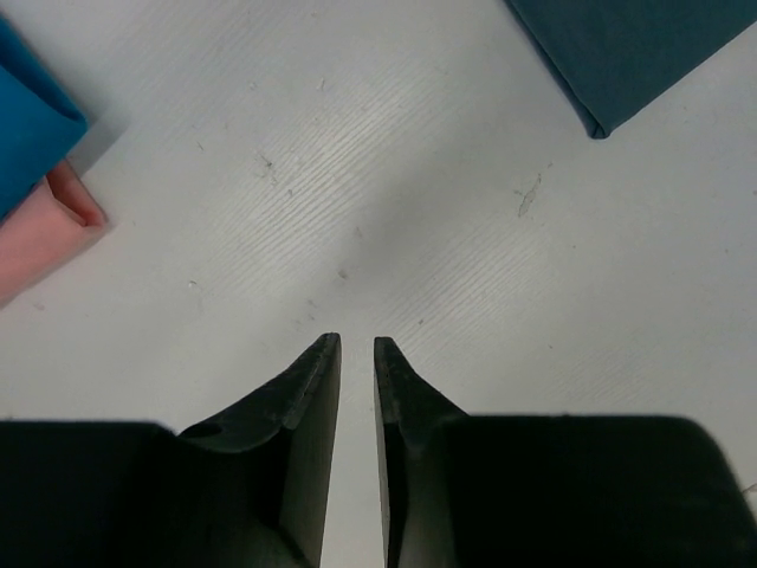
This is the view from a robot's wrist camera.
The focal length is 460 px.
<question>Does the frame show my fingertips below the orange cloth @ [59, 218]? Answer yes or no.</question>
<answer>Yes.</answer>
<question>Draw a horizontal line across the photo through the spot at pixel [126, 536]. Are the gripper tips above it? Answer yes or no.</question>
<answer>Yes.</answer>
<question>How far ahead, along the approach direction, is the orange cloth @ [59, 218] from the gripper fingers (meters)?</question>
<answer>0.122</answer>
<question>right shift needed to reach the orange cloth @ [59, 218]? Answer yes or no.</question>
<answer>No.</answer>
